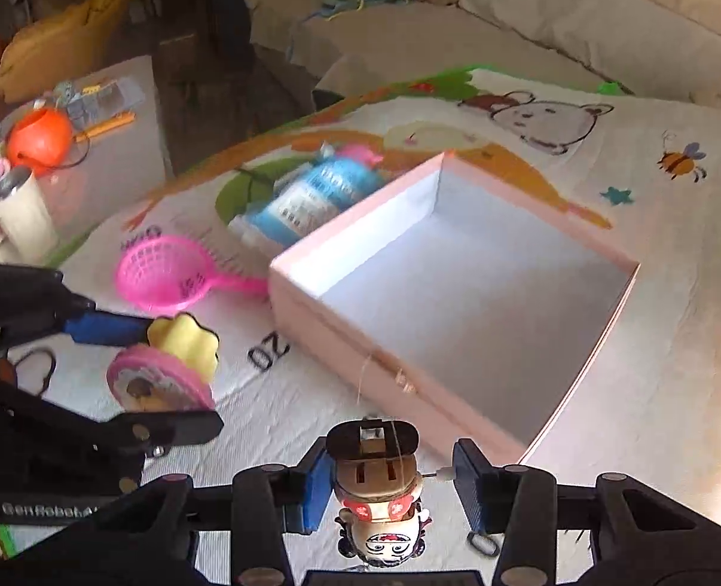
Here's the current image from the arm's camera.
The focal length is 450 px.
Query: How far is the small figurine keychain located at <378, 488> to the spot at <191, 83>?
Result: About 185.0cm.
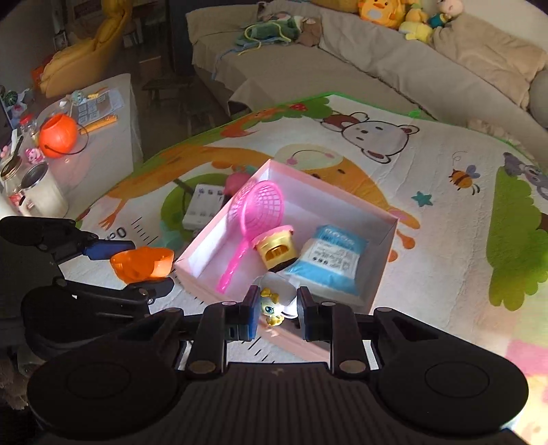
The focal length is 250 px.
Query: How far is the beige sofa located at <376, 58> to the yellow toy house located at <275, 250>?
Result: About 118.5cm.
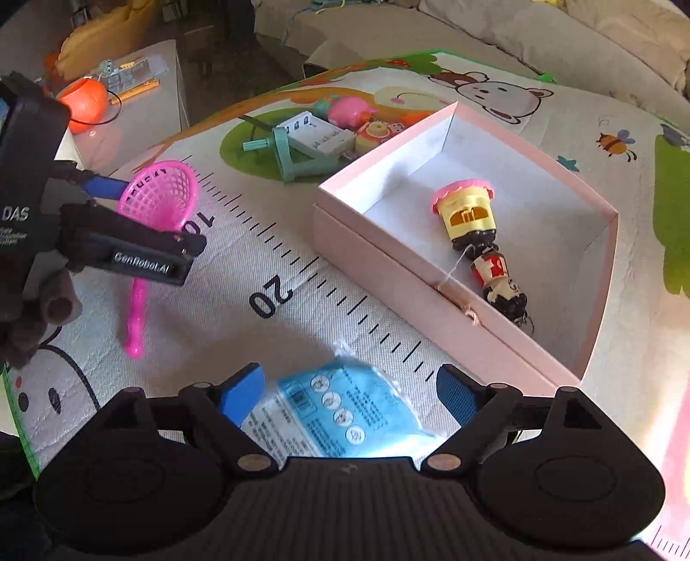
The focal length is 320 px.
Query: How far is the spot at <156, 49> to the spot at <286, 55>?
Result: About 58.0cm.
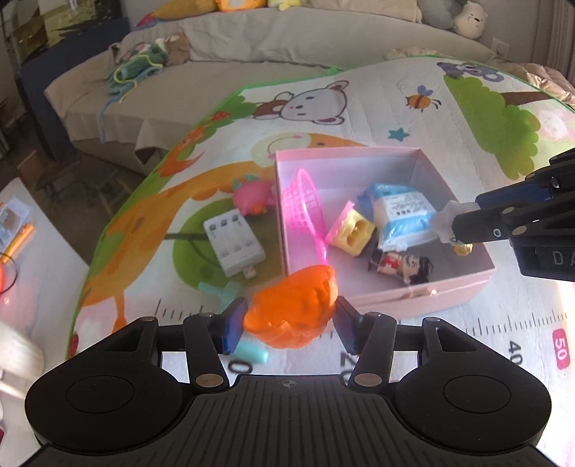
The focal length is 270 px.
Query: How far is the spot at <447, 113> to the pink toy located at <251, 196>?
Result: About 43.2cm.
